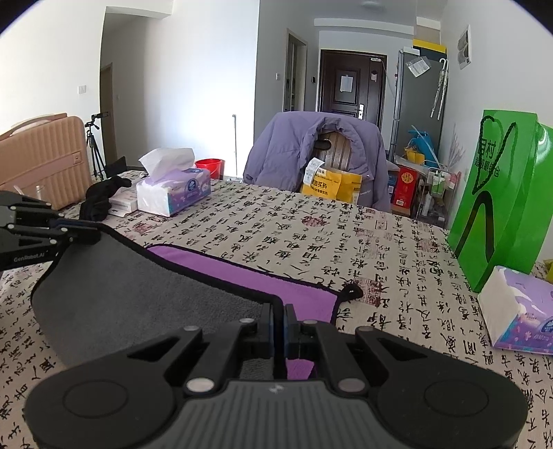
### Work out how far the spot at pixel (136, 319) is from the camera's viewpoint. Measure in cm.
16.6cm

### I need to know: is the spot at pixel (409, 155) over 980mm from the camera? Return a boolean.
true

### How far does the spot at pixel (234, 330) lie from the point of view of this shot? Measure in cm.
8.7cm

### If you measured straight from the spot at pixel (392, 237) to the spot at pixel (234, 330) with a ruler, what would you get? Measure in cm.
40.4cm

